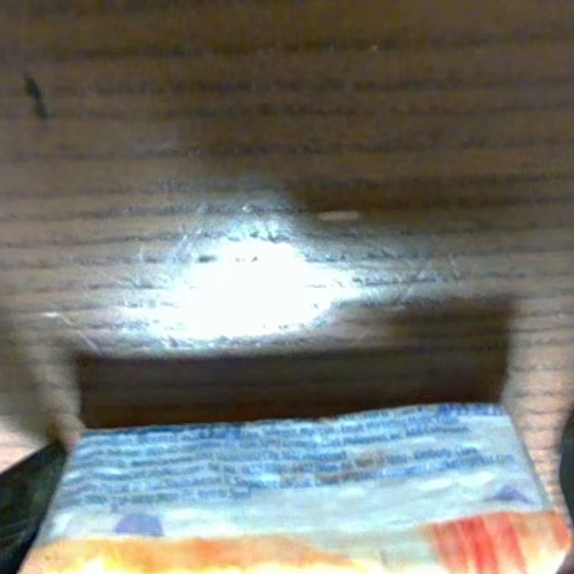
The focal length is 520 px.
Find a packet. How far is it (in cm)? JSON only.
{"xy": [385, 492], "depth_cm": 7.2}
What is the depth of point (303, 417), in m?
0.09
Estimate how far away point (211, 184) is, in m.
0.06
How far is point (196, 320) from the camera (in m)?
0.07
